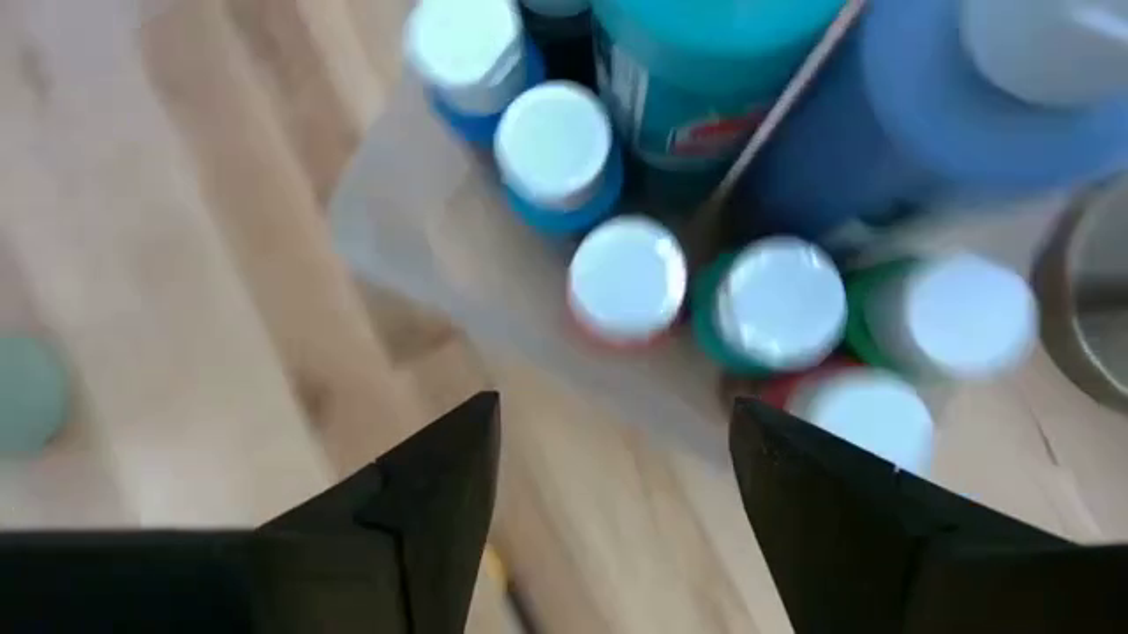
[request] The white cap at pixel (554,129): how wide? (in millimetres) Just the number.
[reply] 27
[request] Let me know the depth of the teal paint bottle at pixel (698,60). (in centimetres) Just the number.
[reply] 9.7
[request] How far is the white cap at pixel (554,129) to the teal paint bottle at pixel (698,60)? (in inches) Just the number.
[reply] 1.8
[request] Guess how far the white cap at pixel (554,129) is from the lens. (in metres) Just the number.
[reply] 0.134
